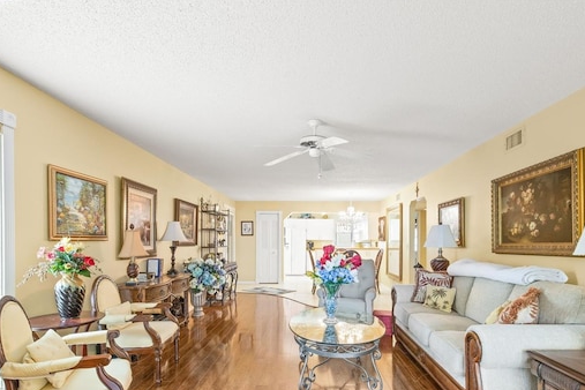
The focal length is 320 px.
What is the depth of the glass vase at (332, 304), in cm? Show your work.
Endpoints: (331, 283), (331, 325)
Real size ≈ 39.4 cm
Apparent size = 325 − 283 = 42 px
Depth = focal length × real size ÷ apparent size = 320 × 39.4 ÷ 42 = 300.2 cm
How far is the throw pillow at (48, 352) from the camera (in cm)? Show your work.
Endpoints: (33, 341), (65, 381)
Real size ≈ 30.2 cm
Apparent size = √((65 − 33)² + (381 − 341)²) = 51 px
Depth = focal length × real size ÷ apparent size = 320 × 30.2 ÷ 51 = 189.5 cm
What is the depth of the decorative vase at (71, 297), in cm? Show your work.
Endpoints: (68, 276), (68, 319)
Real size ≈ 33.6 cm
Apparent size = 319 − 276 = 43 px
Depth = focal length × real size ÷ apparent size = 320 × 33.6 ÷ 43 = 250.0 cm
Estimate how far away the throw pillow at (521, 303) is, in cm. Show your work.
Endpoints: (497, 309), (539, 309)
Real size ≈ 30.0 cm
Apparent size = 539 − 497 = 42 px
Depth = focal length × real size ÷ apparent size = 320 × 30.0 ÷ 42 = 228.6 cm
